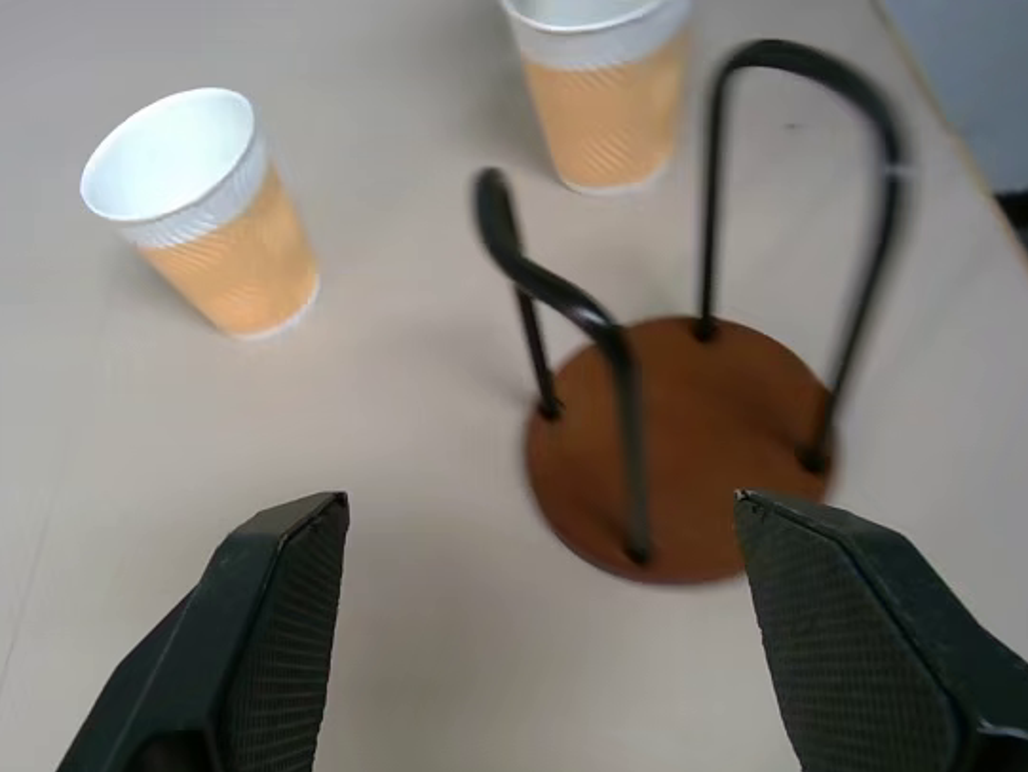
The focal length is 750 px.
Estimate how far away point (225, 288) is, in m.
0.317
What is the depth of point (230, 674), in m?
0.063
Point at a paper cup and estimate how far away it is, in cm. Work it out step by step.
Pixel: (183, 179)
Opposite edges: (159, 273), (268, 156)
Size in the image = sqrt((268 - 159)^2 + (273 - 156)^2) = 160 px
Real size: about 6.5 cm
Depth = focal length * real size / size in the image = 750 * 6.5 / 160 = 30.5 cm
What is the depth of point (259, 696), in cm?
6.7
